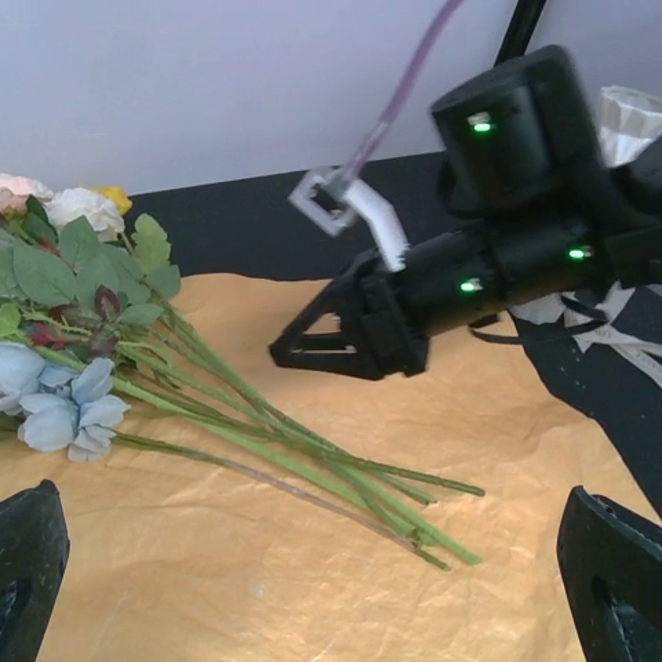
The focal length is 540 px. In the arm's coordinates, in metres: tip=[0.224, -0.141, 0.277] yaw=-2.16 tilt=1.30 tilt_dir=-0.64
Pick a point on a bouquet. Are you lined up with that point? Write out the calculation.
Bouquet: at (53, 330)
Where the gripper would land if lowered straight down: below the image
Offset right in the image ≈ -0.160 m
Offset up in the image ≈ 0.247 m
Image right, in the arm's axes = (cos(yaw), sin(yaw)) = (cos(-2.16), sin(-2.16)) = (-0.556, -0.831)
Image up, in the arm's axes = (-sin(yaw), cos(yaw)) = (0.831, -0.556)
Move = offset right · image right + offset up · image up = -0.160 · (-0.556, -0.831) + 0.247 · (0.831, -0.556) = (0.294, -0.004) m
Target = tip + move = (0.224, -0.141) + (0.294, -0.004) = (0.518, -0.145) m
Distance to move = √(0.294² + (-0.004)²) = 0.294 m
Lined up (within 0.02 m)? 0.294 ≥ 0.02, so no
